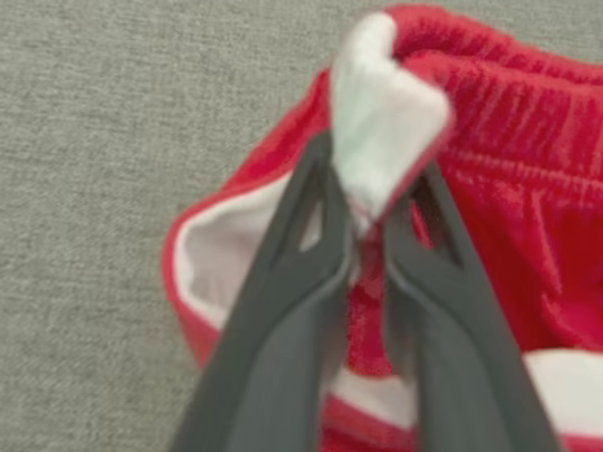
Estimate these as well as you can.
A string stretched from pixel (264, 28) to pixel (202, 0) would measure 0.02 meters.
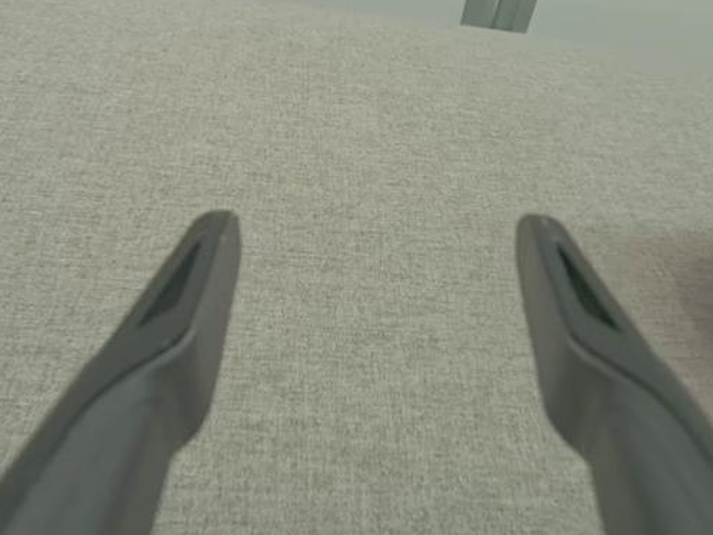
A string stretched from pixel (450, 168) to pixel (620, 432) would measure 0.22 meters.
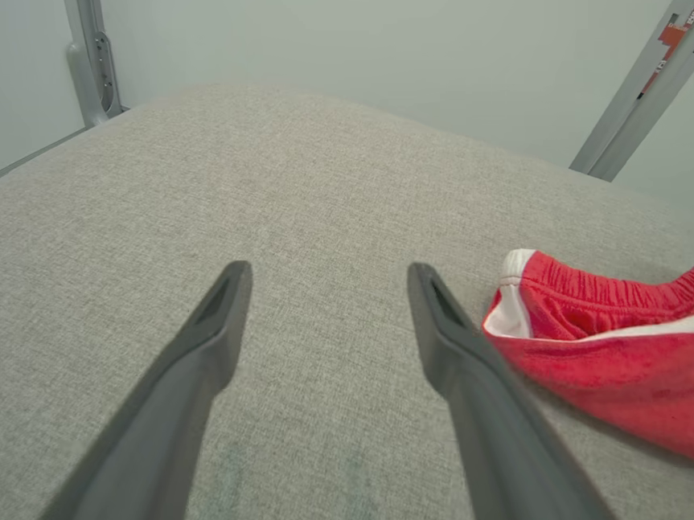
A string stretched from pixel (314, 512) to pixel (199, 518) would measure 0.04 meters.
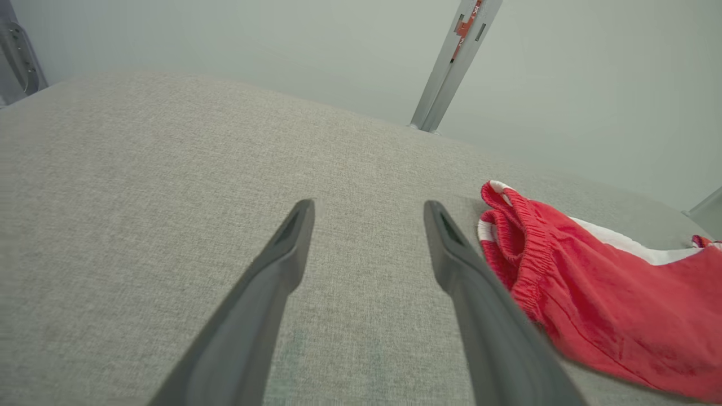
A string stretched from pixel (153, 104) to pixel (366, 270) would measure 0.28 meters.
